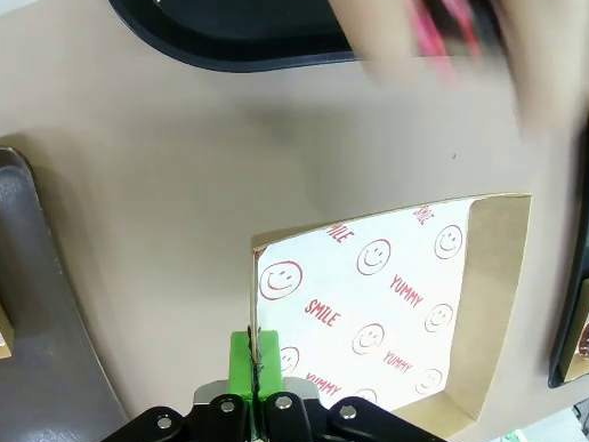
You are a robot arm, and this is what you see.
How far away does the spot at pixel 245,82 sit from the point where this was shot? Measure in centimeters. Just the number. 29.2
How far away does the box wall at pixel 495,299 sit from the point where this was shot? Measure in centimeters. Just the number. 19.3
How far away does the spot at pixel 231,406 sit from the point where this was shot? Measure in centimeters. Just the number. 10.0
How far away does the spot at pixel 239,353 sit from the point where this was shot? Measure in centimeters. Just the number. 12.9
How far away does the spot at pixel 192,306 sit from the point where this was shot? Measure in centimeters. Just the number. 34.7
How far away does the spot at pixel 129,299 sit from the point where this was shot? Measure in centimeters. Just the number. 33.6
